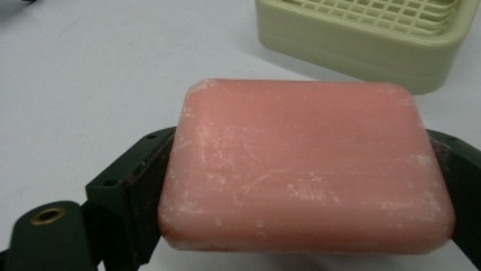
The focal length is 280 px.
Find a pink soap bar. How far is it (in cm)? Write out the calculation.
Location: (303, 173)
Endpoints: (170, 164), (439, 168)
Size in pixels = √((439 − 170)² + (168 − 164)²) = 269 px
True size ≈ 7.0 cm
Depth = focal length × true size ÷ size in pixels = 280 × 7.0 ÷ 269 = 7.3 cm
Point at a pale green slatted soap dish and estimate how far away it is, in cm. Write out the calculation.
Location: (378, 28)
Endpoints: (258, 35), (466, 35)
Size in pixels = 466 − 258 = 208 px
True size ≈ 11.5 cm
Depth = focal length × true size ÷ size in pixels = 280 × 11.5 ÷ 208 = 15.5 cm
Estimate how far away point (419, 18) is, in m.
0.167
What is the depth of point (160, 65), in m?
0.195
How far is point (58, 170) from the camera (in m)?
0.158
